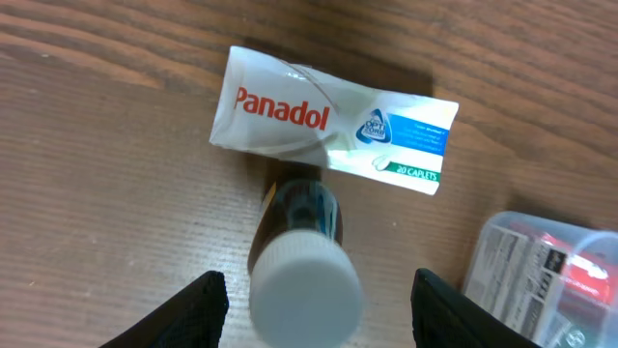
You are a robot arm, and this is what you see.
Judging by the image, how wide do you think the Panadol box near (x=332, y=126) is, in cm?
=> Somewhere near 4.3 centimetres.
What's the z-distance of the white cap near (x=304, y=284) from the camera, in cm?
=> Estimated at 7.8 centimetres.
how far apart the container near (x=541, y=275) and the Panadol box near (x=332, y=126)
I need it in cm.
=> Roughly 12.3 centimetres.
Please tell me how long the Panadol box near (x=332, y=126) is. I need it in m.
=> I'd guess 0.118 metres.
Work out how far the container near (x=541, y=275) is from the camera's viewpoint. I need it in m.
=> It's 0.148 metres away.
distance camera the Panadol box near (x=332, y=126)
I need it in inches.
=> It's 6.0 inches away.
